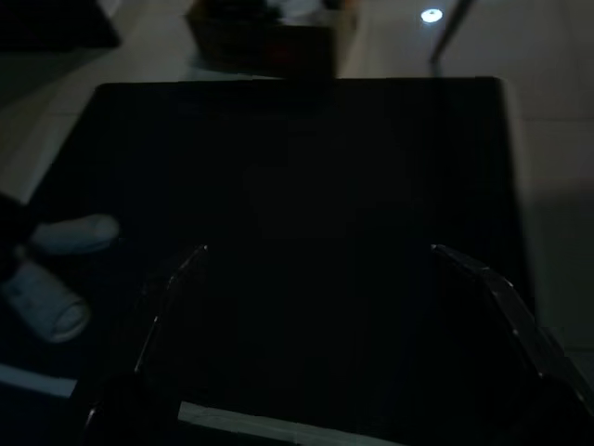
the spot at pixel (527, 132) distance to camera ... 940 mm.
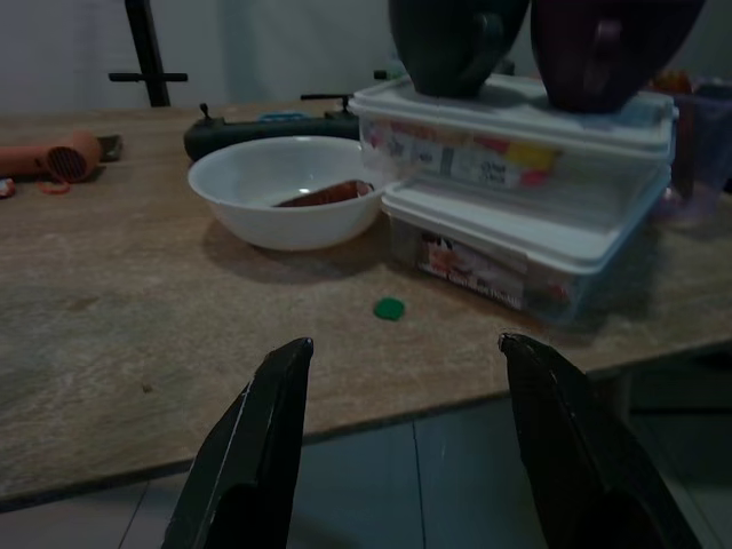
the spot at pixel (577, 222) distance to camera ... 284 mm.
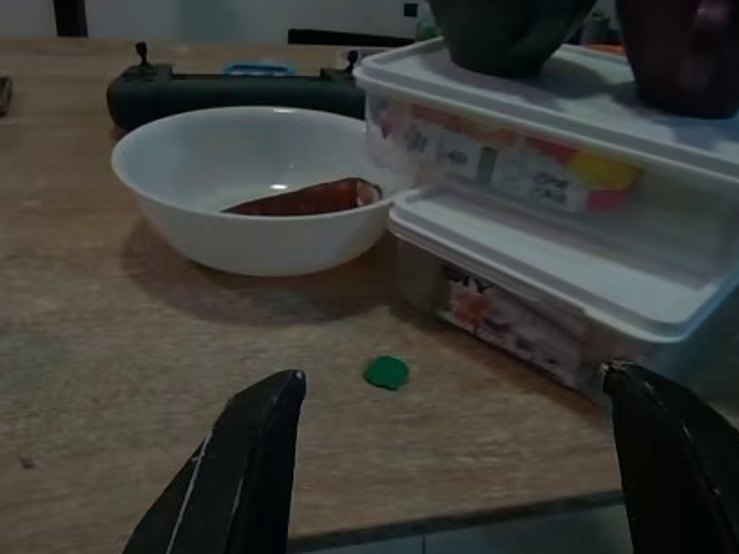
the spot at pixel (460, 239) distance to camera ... 327 mm.
